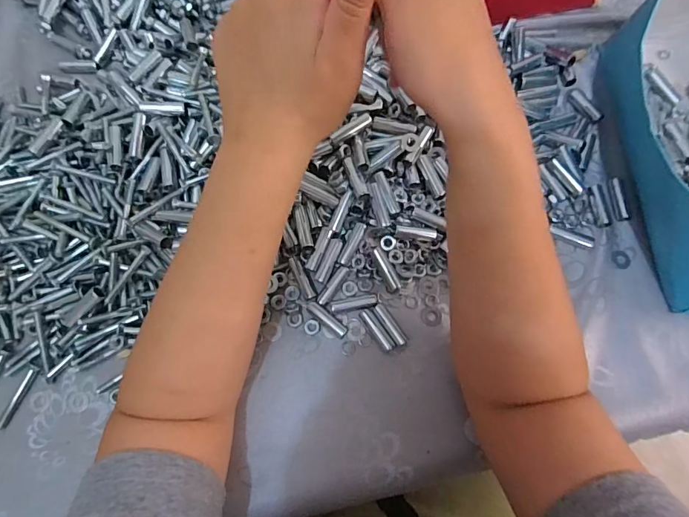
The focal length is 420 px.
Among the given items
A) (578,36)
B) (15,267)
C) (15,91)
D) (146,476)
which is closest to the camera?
(146,476)

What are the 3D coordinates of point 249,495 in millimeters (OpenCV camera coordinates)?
(-73, 181, 307)

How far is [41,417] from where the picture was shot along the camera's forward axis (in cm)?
32.0

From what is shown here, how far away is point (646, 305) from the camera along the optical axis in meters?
0.368

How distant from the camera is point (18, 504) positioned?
0.979 ft

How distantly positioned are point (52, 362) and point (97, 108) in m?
0.242

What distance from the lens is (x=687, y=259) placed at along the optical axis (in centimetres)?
33.0

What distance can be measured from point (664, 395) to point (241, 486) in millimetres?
345

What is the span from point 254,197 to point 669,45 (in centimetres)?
48.1

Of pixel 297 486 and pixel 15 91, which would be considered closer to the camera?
pixel 297 486

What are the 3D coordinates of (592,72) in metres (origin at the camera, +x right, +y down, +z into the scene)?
(0.255, -0.192, 0.452)

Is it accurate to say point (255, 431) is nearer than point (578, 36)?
Yes

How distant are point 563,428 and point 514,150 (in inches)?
6.51

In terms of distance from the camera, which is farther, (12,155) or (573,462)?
(12,155)

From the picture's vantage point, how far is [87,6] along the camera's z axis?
17.02 inches

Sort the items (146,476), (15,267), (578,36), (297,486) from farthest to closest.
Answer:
1. (578,36)
2. (15,267)
3. (297,486)
4. (146,476)

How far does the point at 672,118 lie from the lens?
16.62 inches

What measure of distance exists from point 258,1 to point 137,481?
0.861 ft

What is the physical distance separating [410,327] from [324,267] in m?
0.090

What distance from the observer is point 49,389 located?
12.75 inches

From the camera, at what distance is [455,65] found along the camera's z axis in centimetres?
19.8

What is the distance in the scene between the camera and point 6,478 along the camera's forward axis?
30.2 cm

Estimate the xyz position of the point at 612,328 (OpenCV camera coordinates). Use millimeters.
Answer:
(224, 60, 357)
